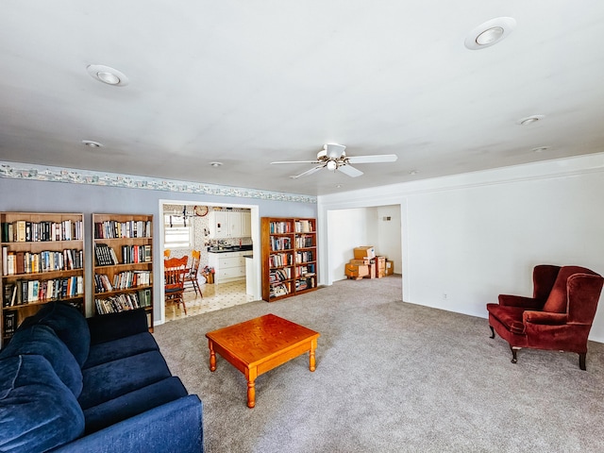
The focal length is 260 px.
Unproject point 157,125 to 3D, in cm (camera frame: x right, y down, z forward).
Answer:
(-118, -83, 213)

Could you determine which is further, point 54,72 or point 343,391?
point 343,391

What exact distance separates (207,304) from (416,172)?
453 centimetres

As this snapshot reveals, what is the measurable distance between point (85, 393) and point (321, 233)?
5.36 meters

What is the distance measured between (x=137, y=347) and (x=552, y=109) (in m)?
3.96

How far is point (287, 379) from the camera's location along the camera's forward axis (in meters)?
2.55

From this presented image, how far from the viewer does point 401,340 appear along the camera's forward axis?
11.1 ft

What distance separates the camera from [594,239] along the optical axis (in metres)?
3.28

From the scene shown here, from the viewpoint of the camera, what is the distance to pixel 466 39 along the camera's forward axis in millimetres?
1206

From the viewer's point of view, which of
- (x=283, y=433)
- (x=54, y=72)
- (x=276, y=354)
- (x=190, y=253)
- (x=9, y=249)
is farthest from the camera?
(x=190, y=253)

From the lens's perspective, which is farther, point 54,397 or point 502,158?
point 502,158

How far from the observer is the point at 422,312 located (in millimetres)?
4445

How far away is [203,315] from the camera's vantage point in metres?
4.48

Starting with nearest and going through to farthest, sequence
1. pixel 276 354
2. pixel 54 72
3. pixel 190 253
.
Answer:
pixel 54 72 → pixel 276 354 → pixel 190 253

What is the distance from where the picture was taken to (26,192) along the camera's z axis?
3221mm

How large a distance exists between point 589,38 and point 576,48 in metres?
0.07

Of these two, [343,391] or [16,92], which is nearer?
[16,92]

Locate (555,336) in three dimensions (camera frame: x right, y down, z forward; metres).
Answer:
(2.58, 1.12, 2.65)

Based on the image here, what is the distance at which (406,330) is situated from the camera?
3.70 metres

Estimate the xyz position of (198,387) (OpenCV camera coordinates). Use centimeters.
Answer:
(-98, 152, 246)

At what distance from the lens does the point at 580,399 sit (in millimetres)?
2203

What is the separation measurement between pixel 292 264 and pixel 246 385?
340 cm

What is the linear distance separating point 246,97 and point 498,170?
398 centimetres
